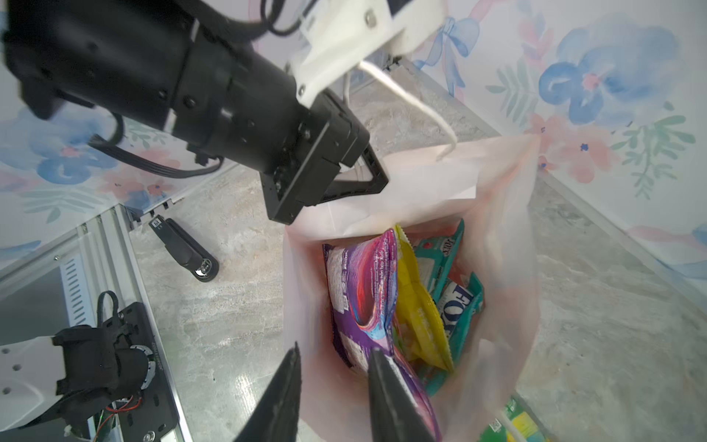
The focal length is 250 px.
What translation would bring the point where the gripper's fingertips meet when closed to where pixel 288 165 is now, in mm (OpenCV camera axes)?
(-25, -79, 44)

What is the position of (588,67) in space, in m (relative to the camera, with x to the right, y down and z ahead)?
(0.374, -0.210, 0.365)

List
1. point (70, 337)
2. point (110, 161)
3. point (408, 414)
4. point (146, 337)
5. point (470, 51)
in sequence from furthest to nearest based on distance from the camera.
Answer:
point (470, 51) > point (110, 161) > point (146, 337) > point (70, 337) > point (408, 414)

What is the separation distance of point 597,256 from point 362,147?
50.2 centimetres

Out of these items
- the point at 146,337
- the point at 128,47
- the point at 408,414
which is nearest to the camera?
the point at 408,414

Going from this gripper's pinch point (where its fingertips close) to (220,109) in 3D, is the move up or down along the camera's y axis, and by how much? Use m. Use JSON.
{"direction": "up", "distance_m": 0.099}

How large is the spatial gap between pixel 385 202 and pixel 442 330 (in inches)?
4.43

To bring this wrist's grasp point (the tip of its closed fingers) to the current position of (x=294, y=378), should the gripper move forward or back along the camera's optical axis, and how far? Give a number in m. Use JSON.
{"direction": "back", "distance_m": 0.018}

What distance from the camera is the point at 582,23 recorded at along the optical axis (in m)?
0.35

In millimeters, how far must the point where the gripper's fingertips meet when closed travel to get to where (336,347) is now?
184

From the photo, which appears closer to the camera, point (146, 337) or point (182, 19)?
point (182, 19)

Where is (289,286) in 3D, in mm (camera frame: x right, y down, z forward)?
(-34, 47, 188)

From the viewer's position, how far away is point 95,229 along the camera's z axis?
0.50 metres

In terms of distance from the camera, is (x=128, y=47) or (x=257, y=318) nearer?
(x=128, y=47)

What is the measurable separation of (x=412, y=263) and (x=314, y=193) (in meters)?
0.12

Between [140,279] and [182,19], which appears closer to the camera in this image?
[182,19]

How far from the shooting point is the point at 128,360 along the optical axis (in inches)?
13.62

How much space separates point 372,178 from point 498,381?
0.506 feet

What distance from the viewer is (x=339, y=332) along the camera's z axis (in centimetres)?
25.8

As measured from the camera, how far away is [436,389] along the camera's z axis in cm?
20.8

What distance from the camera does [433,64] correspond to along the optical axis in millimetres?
582

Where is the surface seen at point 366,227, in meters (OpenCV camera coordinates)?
(0.031, 0.007, 0.242)

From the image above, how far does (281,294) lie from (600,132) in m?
0.57

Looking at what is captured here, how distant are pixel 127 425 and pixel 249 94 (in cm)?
48.2

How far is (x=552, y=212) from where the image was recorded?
0.44 m

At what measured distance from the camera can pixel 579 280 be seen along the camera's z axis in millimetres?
391

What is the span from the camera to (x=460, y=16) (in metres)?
0.48
